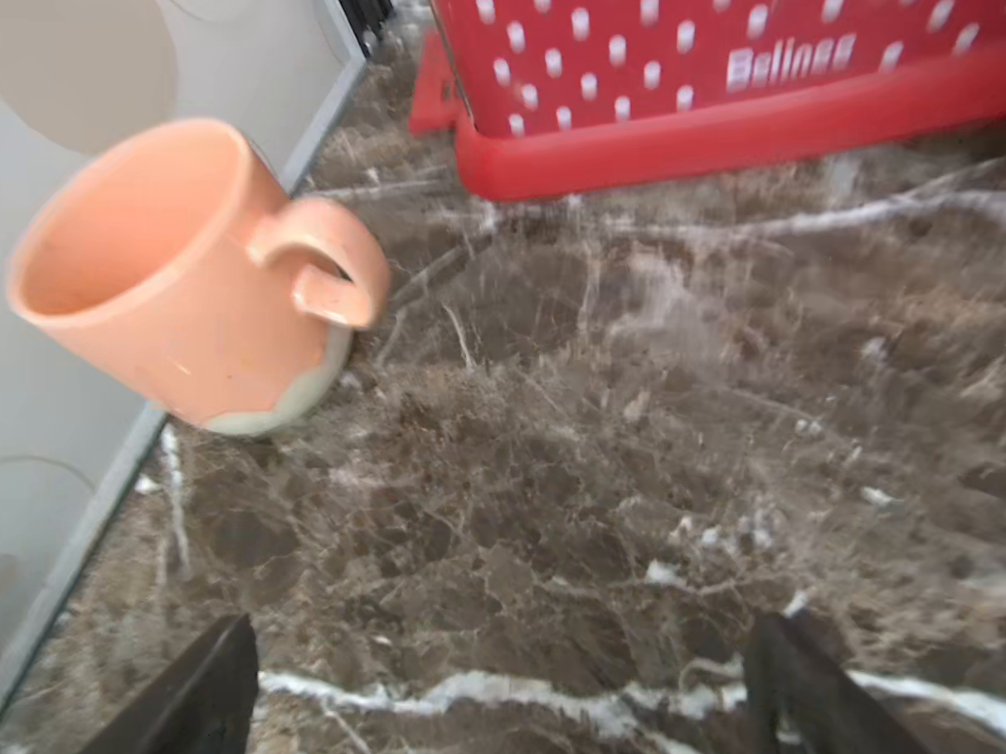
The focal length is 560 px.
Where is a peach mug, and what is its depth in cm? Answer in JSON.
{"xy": [243, 265], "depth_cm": 18.3}
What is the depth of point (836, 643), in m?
0.15
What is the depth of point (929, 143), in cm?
23.3
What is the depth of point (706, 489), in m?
0.18
